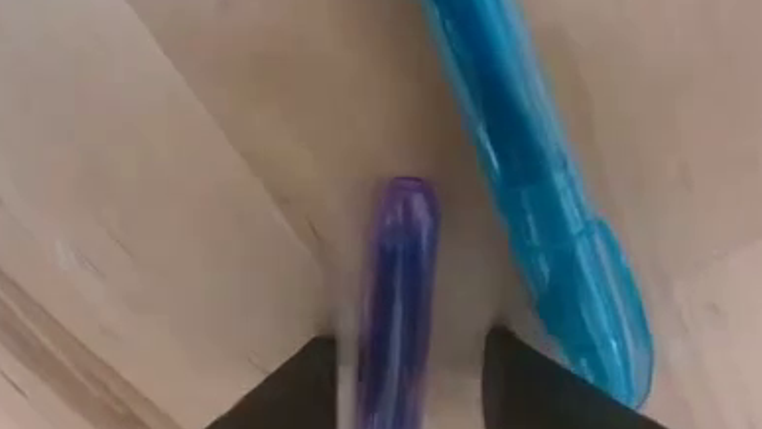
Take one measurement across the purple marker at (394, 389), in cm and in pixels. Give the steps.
True size: about 1.2 cm
Edges: (356, 388), (425, 390)
Size in pixels = sqrt((425 - 356)^2 + (390 - 388)^2) = 69 px
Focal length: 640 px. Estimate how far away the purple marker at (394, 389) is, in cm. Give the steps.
Distance from the camera = focal length * true size / size in pixels = 640 * 1.2 / 69 = 11.1 cm
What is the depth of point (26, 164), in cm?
9.3
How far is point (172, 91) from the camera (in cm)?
8.8
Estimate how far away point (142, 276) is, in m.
0.103
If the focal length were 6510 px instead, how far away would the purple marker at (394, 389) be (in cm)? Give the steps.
Distance from the camera = focal length * true size / size in pixels = 6510 * 1.2 / 69 = 113.2 cm
